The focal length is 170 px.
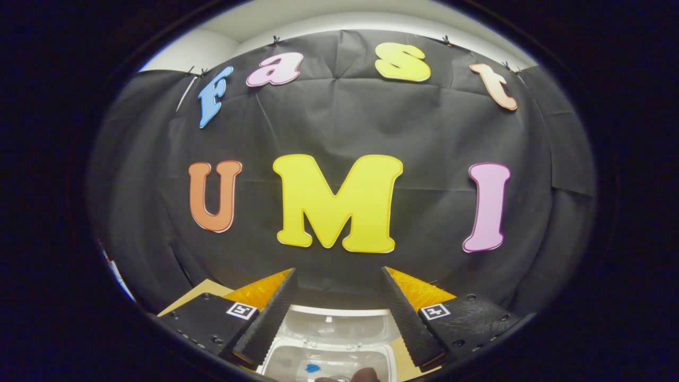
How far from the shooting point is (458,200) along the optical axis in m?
0.36

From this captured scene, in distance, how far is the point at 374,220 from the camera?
0.41m

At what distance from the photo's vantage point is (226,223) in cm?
49.1

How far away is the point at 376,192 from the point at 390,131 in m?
0.18

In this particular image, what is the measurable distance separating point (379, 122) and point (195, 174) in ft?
2.17

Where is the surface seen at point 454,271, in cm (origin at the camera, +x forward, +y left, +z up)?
(40.0, -35.3, -21.6)

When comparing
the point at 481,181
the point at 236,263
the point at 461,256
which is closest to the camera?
the point at 481,181

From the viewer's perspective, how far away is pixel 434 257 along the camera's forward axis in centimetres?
40.1

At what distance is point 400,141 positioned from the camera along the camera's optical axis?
14.96 inches

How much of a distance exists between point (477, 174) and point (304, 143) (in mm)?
463

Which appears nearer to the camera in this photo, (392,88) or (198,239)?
(392,88)

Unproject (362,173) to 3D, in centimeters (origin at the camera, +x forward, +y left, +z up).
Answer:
(39.9, -6.1, 9.1)

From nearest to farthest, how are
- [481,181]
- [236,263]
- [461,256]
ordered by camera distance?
[481,181] < [461,256] < [236,263]

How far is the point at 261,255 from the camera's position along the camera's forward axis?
488 mm

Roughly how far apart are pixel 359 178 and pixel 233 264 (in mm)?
540

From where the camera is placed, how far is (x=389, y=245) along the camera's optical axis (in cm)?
41.8

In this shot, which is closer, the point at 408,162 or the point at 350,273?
the point at 408,162

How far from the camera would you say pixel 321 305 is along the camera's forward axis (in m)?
0.49

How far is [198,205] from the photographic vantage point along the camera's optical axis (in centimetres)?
50.1

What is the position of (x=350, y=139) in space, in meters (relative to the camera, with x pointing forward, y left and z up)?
(0.398, -0.034, 0.192)

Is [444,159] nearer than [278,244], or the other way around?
[444,159]

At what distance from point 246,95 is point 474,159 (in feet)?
2.46

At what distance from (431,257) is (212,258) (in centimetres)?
76.9
